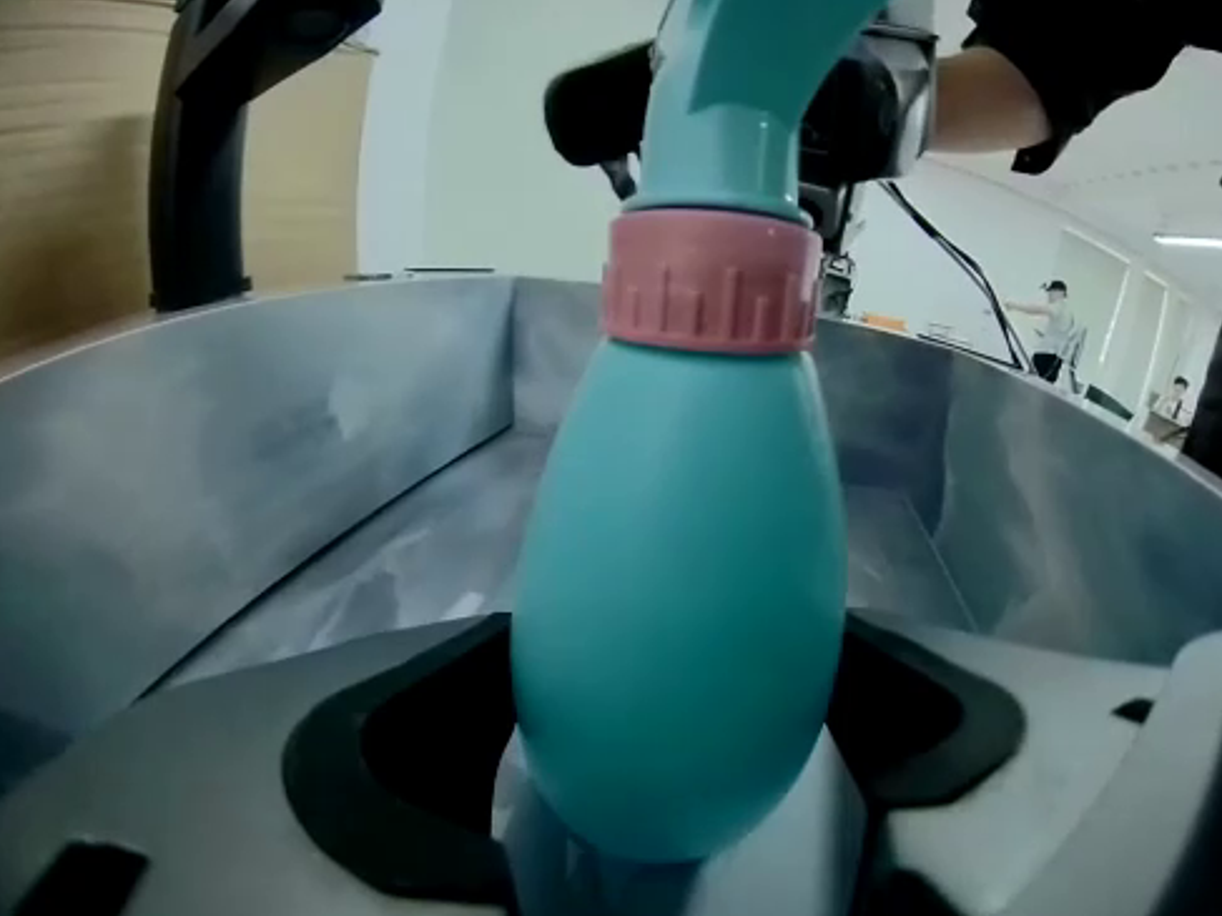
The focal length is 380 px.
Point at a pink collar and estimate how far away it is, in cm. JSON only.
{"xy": [713, 279], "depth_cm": 6.5}
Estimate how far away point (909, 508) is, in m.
0.264
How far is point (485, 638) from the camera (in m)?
0.076
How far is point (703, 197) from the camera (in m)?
0.065
